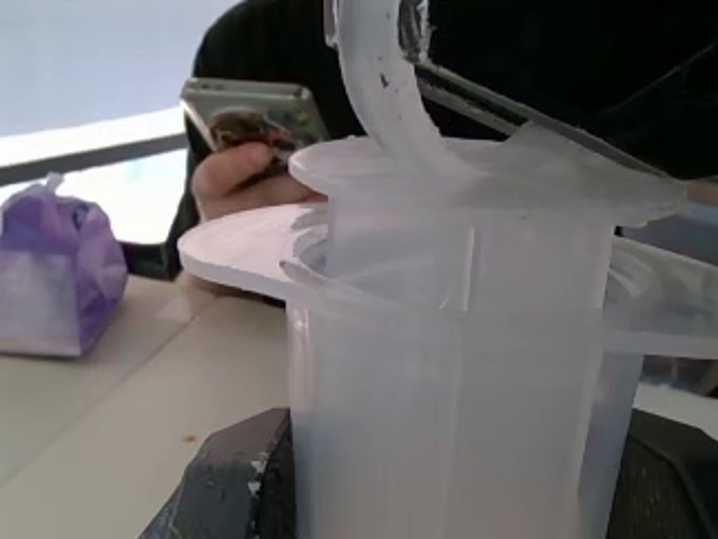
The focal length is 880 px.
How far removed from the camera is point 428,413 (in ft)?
0.278

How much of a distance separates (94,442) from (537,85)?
407mm

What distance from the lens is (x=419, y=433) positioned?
0.085 metres

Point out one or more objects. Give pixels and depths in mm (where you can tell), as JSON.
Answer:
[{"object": "phone", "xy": [249, 112], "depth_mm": 523}, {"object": "purple pouch", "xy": [36, 271], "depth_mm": 515}, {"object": "white plunger ring", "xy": [386, 16]}]

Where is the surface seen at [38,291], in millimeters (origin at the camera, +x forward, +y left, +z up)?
(514, 188, -14)

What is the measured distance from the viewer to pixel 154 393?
1.632 ft

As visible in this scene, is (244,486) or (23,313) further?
(23,313)

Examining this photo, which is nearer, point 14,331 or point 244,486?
point 244,486

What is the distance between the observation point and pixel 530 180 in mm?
87

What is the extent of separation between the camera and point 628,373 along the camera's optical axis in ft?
0.283

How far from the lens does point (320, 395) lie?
90mm

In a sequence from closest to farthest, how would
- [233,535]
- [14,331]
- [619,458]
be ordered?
[233,535] < [619,458] < [14,331]

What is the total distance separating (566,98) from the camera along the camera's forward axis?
7.7cm

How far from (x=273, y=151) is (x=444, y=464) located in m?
0.466

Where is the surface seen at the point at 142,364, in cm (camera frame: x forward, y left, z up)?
(52.8, 13.2, -5.9)

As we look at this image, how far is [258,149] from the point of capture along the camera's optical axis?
53.8cm
